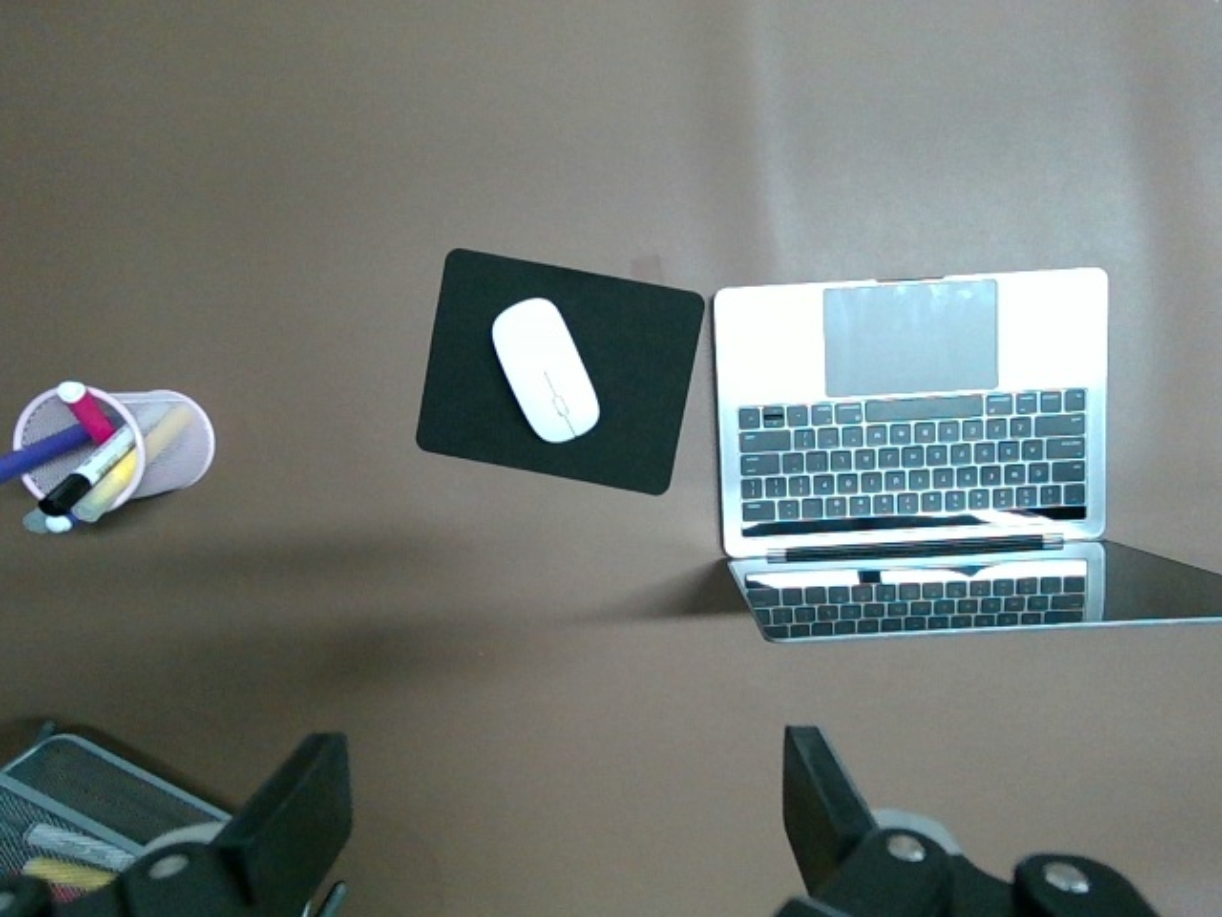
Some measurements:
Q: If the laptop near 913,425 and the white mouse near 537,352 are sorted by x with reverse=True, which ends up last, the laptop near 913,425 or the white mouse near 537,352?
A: The white mouse.
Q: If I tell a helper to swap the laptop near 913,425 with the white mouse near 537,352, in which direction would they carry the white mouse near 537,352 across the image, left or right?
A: Right.
